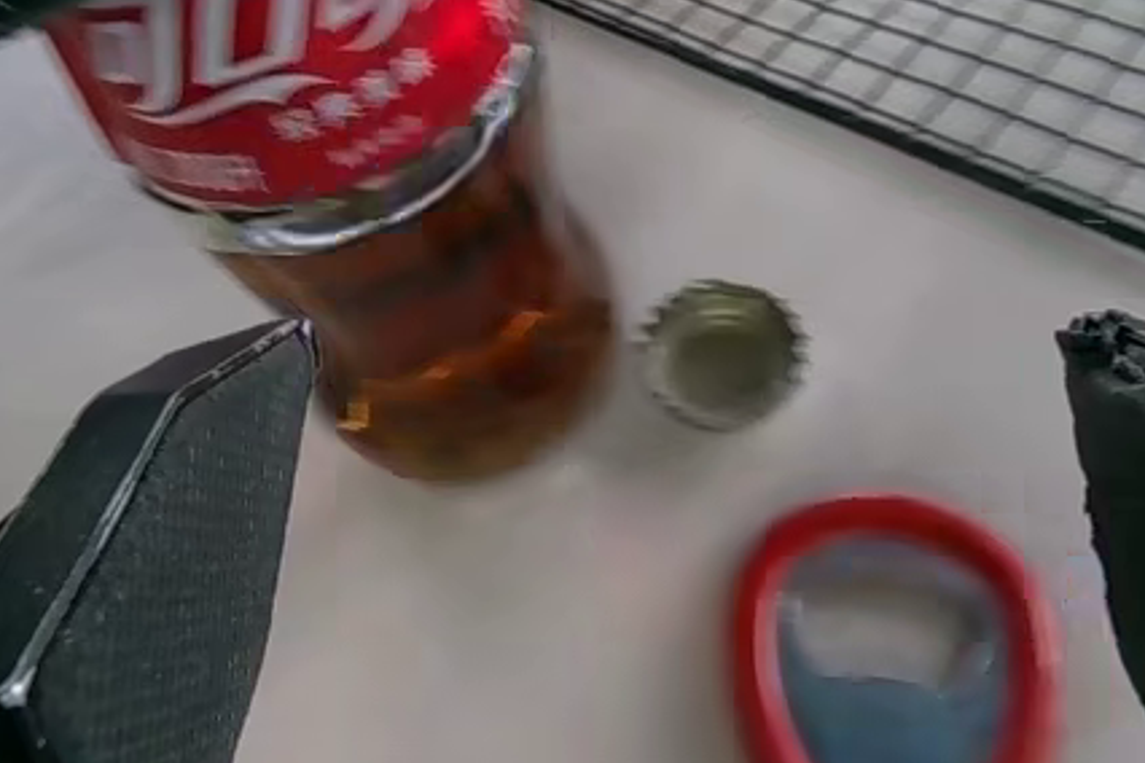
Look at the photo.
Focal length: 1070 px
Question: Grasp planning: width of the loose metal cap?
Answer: roughly 2.7 cm

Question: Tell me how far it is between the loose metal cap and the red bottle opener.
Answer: roughly 6.1 cm

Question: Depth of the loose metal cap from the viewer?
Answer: roughly 18.2 cm

